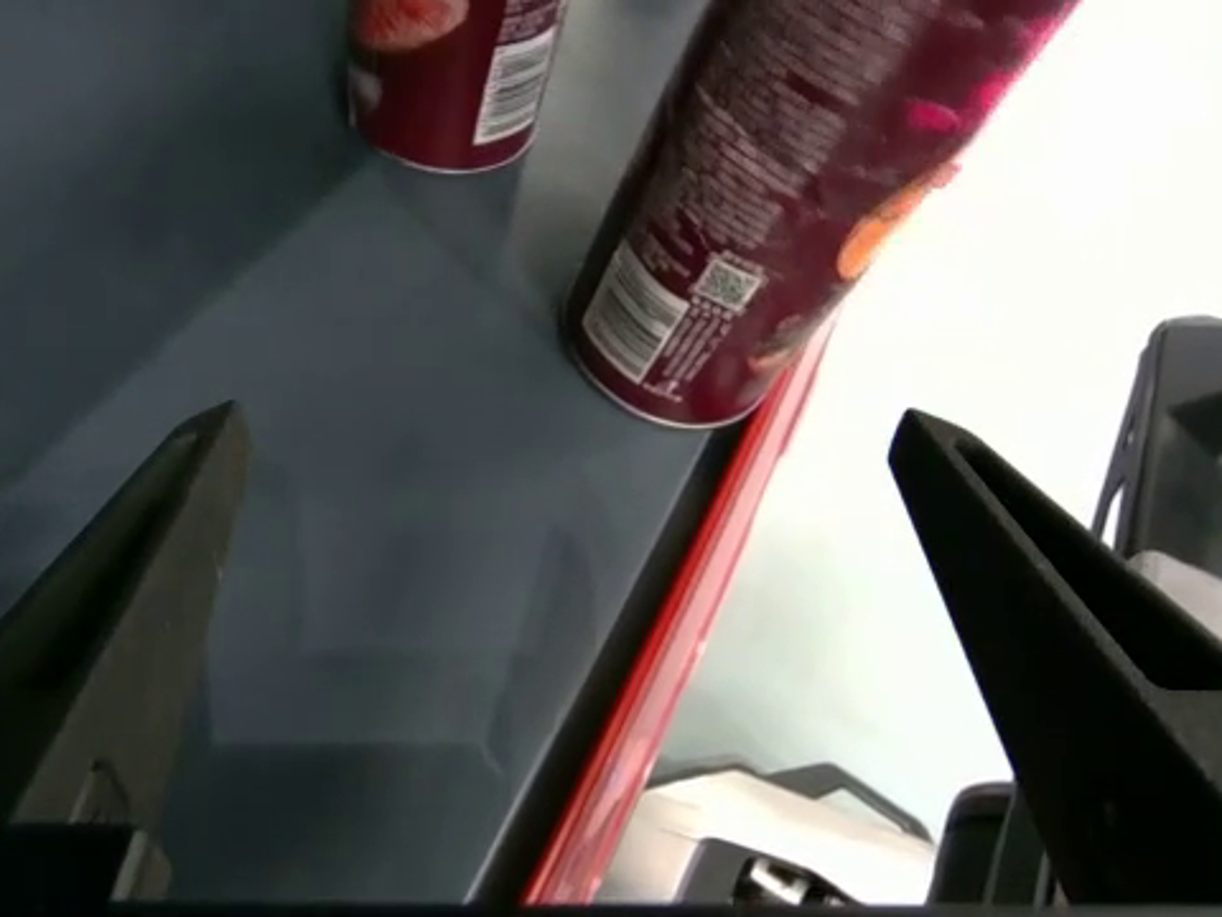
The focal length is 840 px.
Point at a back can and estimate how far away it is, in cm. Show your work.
Location: (451, 75)
Opposite edges: (347, 86), (543, 86)
Size in the image = 543 - 347 = 196 px
Physical size: about 6.0 cm
Distance from the camera = focal length * physical size / size in the image = 840 * 6.0 / 196 = 25.7 cm
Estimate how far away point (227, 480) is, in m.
0.114
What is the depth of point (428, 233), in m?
0.255
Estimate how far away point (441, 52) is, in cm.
23.0
